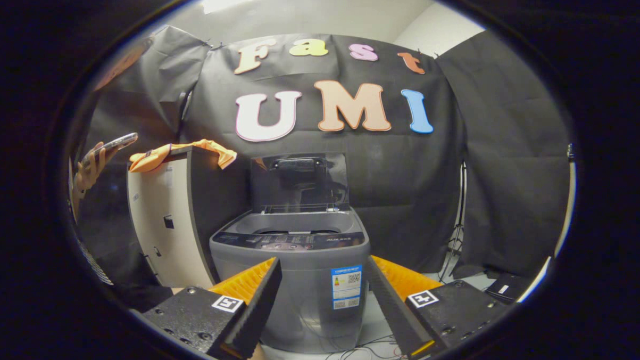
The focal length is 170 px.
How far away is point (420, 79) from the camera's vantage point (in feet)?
2.634

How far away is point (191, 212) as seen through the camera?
269 millimetres

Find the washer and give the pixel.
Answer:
[291, 288]

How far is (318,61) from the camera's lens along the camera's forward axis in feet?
2.389

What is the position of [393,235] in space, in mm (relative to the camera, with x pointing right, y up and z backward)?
(356, -306, -752)

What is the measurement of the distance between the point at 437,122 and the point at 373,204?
67.5 centimetres

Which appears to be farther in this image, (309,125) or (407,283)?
(309,125)

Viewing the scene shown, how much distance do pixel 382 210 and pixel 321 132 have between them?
481 mm

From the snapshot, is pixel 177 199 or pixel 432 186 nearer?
pixel 177 199

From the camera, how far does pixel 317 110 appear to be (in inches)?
28.66

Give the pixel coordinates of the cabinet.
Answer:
[166,224]

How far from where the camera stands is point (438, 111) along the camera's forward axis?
80.1cm

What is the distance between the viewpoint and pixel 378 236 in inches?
29.34

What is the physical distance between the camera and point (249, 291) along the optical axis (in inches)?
3.24

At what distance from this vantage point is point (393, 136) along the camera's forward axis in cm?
75.8

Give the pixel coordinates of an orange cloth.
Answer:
(225, 158)

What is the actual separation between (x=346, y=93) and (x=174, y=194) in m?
0.817

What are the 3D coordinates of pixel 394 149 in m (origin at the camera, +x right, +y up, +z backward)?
(0.347, 0.165, -0.755)

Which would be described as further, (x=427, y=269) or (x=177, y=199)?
(x=427, y=269)

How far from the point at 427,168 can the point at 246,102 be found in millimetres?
954
